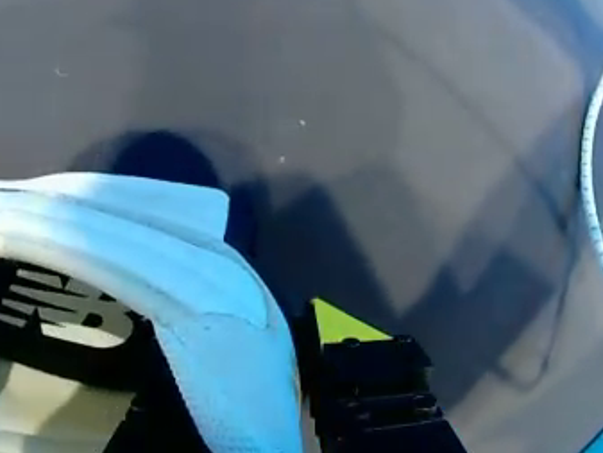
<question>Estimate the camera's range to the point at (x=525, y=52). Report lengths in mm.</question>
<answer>213</answer>
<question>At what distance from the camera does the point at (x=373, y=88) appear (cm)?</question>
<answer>17.8</answer>
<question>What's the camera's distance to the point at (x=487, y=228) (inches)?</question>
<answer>8.0</answer>
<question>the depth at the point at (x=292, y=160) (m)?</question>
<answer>0.168</answer>
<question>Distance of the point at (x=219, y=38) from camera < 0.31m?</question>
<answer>Yes.</answer>
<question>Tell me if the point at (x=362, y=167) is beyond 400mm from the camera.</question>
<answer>No.</answer>
